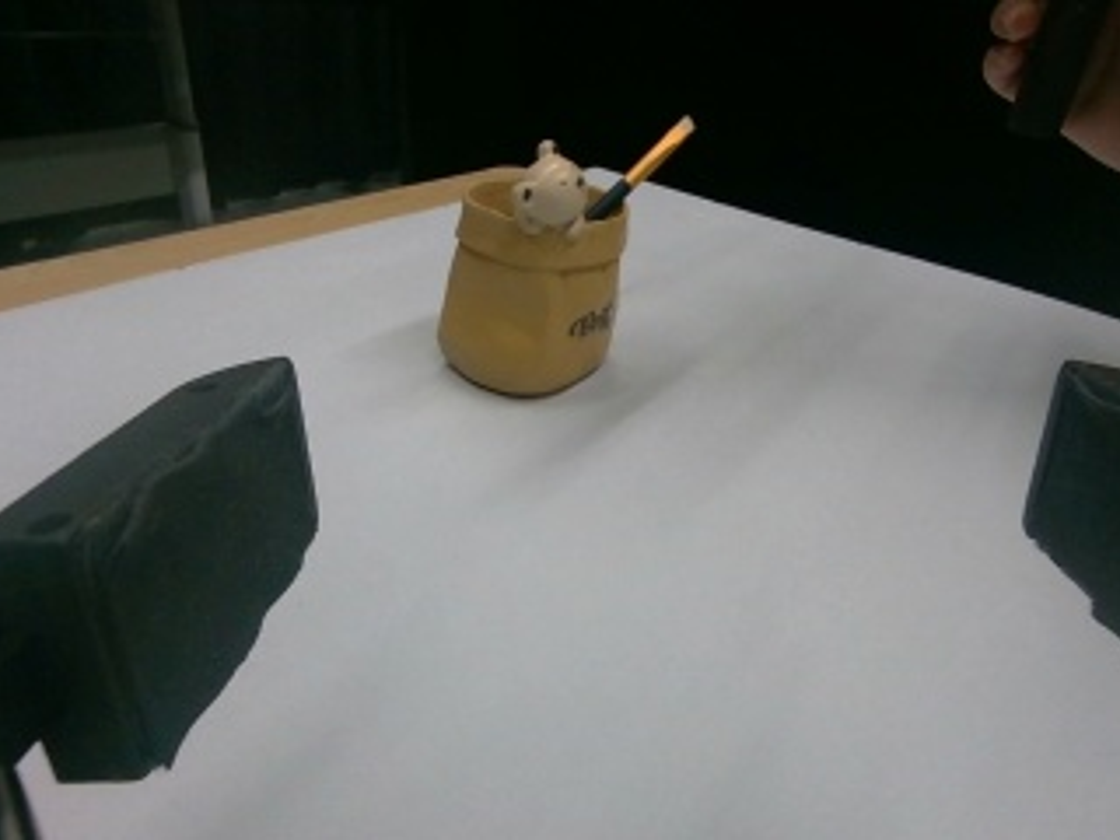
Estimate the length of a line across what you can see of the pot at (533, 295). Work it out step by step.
Physical size ≈ 7.3 cm
Opposite edges: (450, 277), (615, 308)
Apparent size = √((615 − 450)² + (308 − 277)²) = 168 px
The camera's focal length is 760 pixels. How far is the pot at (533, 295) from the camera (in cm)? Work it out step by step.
Depth = focal length × physical size / apparent size = 760 × 7.3 / 168 = 33.0 cm
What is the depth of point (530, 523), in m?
0.27
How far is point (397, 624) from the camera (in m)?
0.22
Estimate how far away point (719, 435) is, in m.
0.33
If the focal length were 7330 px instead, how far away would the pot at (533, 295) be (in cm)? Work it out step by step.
Depth = focal length × physical size / apparent size = 7330 × 7.3 / 168 = 318.5 cm
